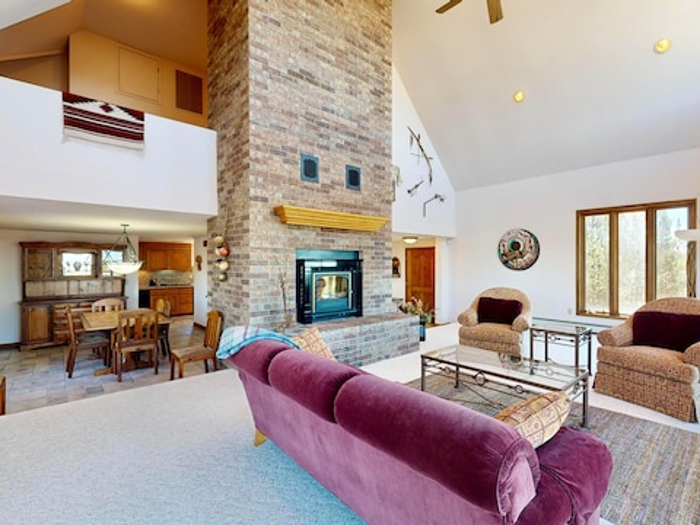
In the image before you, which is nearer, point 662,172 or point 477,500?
point 477,500

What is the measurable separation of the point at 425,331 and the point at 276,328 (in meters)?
2.86

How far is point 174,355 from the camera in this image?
171 inches

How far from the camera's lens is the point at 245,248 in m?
4.44

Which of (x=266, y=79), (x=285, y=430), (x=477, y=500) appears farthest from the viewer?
(x=266, y=79)

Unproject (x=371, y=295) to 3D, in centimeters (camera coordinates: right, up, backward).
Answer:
(33, -48, -545)

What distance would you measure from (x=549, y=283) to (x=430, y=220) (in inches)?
102

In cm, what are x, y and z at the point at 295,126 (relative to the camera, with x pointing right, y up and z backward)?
(-68, 173, -473)

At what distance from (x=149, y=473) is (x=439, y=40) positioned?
6391mm

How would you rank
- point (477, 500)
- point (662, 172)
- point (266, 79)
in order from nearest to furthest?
point (477, 500), point (266, 79), point (662, 172)

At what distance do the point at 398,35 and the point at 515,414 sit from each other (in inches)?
250

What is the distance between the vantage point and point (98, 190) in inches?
157

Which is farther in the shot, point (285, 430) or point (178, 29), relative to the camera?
point (178, 29)

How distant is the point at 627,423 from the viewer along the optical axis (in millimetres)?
2869

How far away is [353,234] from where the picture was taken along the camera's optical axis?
5302 millimetres

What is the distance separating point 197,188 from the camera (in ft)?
15.6

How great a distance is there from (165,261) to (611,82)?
10261mm

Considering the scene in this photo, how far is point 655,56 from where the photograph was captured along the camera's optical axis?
14.7 ft

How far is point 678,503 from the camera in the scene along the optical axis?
1.93 metres

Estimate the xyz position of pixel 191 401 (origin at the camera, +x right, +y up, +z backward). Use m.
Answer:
(-1.48, -1.31, -3.57)

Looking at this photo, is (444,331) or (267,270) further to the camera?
(444,331)

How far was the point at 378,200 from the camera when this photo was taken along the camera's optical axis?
5.59 metres

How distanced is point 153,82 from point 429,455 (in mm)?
7493
